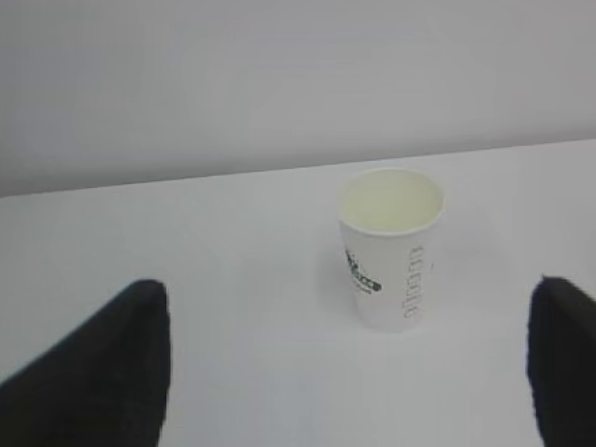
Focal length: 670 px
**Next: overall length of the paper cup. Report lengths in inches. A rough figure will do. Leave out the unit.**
5

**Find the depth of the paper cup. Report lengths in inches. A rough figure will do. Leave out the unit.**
22

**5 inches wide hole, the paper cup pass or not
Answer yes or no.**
yes

